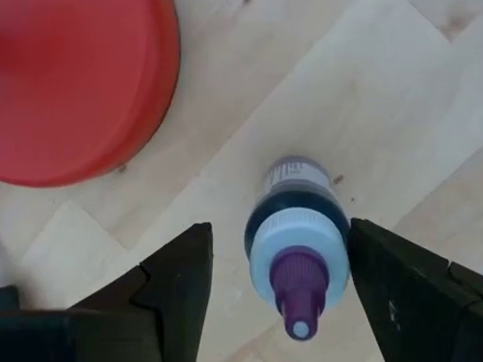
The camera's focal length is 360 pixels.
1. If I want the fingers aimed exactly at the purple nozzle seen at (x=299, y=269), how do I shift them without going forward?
right by 4 millimeters, down by 1 millimeter
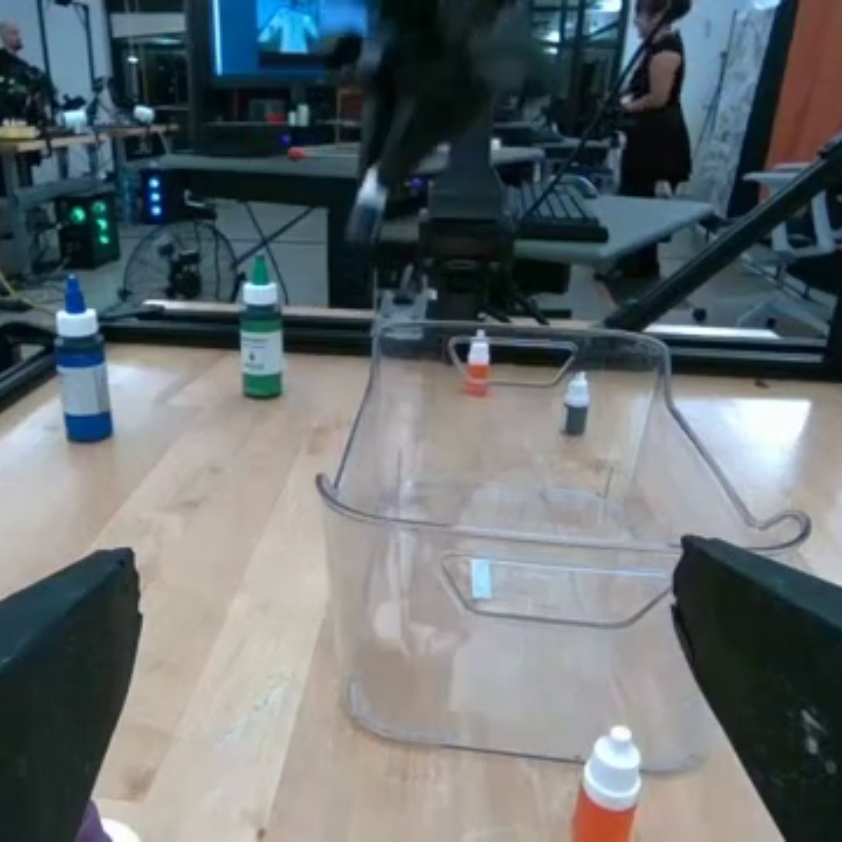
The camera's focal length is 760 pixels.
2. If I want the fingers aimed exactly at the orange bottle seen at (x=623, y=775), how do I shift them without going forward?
right by 80 millimeters, down by 126 millimeters
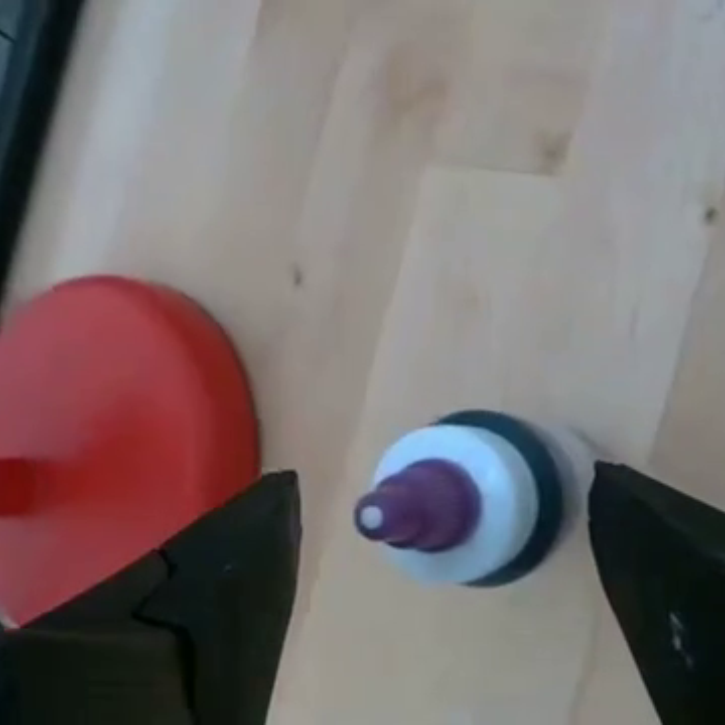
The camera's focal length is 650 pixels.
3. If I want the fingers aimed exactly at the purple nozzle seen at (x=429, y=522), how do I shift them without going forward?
left by 0 millimeters, down by 17 millimeters
